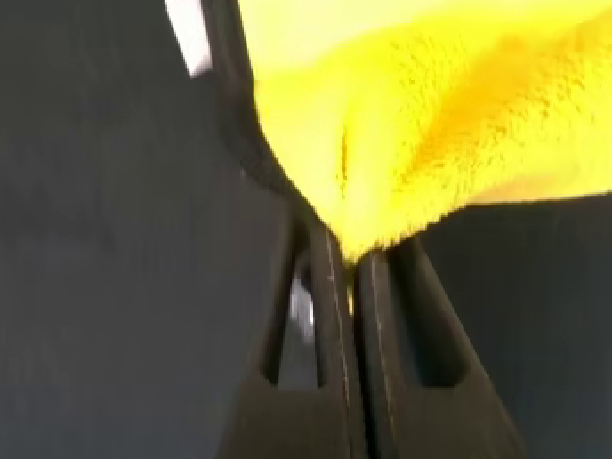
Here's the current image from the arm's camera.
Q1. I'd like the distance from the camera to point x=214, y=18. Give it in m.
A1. It's roughly 0.202 m from the lens.

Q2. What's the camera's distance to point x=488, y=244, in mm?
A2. It's about 240 mm away.

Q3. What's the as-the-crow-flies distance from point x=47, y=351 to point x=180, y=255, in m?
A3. I get 0.072 m.

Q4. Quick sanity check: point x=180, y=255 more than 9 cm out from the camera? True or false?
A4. True

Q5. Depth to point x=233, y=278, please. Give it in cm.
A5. Roughly 23.5 cm.

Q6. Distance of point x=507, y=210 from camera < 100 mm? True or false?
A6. False

